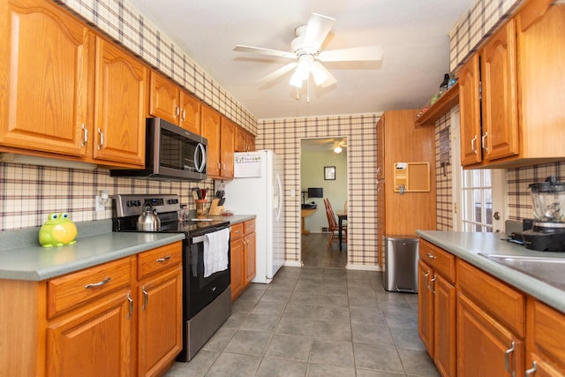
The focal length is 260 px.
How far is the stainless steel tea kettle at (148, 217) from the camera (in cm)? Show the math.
Edge pixels: (148, 202), (148, 231)
Real size ≈ 20.8 cm
Apparent size = 231 − 202 = 29 px
Distance = focal length × real size ÷ apparent size = 260 × 20.8 ÷ 29 = 186.5 cm
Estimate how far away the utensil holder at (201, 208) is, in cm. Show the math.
Edge pixels: (201, 199), (201, 218)
Real size ≈ 21.7 cm
Apparent size = 218 − 199 = 19 px
Distance = focal length × real size ÷ apparent size = 260 × 21.7 ÷ 19 = 296.9 cm
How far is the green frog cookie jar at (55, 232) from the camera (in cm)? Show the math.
Edge pixels: (38, 231), (77, 231)
Real size ≈ 20.2 cm
Apparent size = 77 − 38 = 39 px
Distance = focal length × real size ÷ apparent size = 260 × 20.2 ÷ 39 = 134.7 cm
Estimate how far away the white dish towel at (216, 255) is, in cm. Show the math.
Edge pixels: (229, 227), (204, 277)
Real size ≈ 44.3 cm
Apparent size = √((229 − 204)² + (277 − 227)²) = 56 px
Distance = focal length × real size ÷ apparent size = 260 × 44.3 ÷ 56 = 205.7 cm
